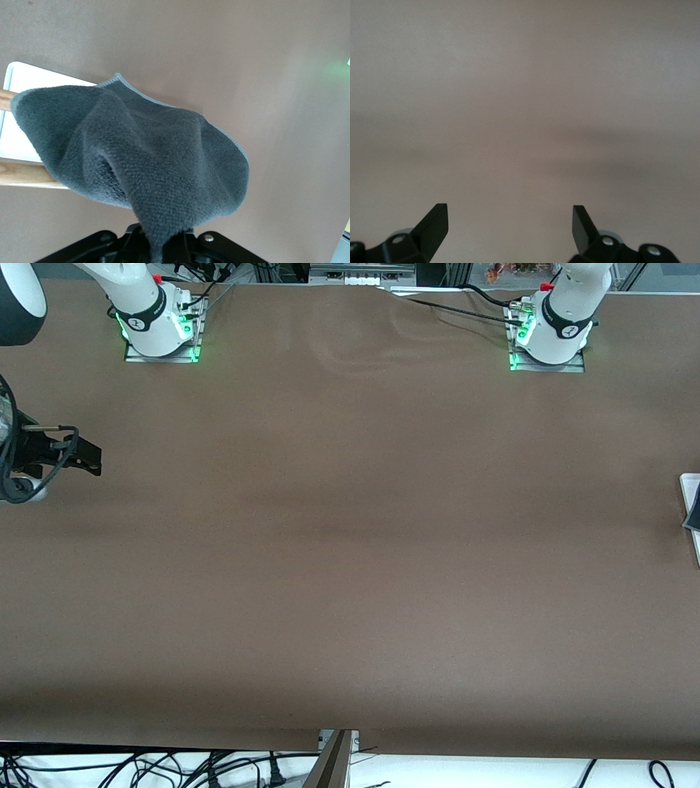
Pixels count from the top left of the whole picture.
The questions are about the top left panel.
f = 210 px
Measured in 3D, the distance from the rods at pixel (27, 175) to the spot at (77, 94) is 2.5 inches.
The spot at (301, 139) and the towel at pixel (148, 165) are 16.0 inches apart.
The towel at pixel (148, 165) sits 4.4 inches from the camera.
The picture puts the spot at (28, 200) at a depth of 10.0 inches.
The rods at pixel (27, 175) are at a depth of 5.3 inches.
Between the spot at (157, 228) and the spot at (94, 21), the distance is 9.4 inches.
